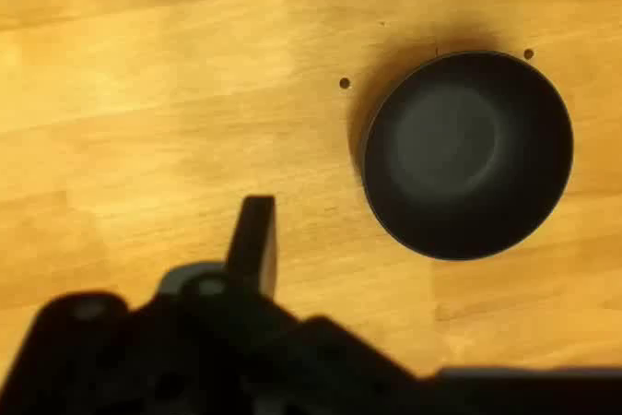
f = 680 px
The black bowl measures 173 mm across.
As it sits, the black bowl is 50 mm tall.
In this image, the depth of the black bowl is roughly 595 mm.
